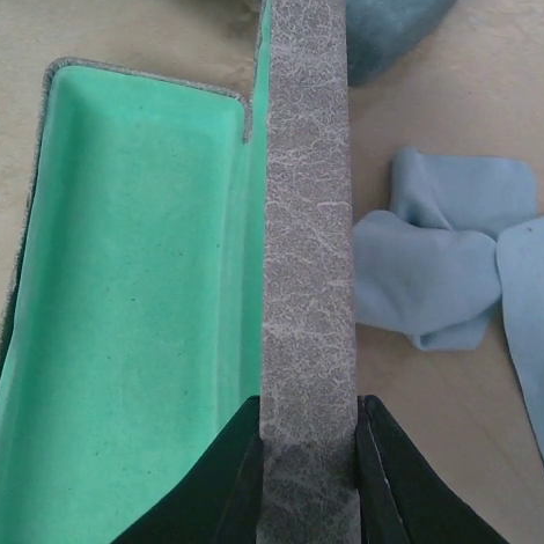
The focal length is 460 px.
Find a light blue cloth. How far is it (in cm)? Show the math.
Position in the image: (428, 286)
Opposite edges: (370, 213), (495, 265)
Apparent size = sqrt((495 - 370)**2 + (265 - 213)**2) = 135 px
Actual size ~ 5.4 cm
Distance from the camera = focal length * actual size / apparent size = 460 * 5.4 / 135 = 18.4 cm
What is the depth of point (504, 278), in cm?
18.5
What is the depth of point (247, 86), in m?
0.20
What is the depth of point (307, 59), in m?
0.09
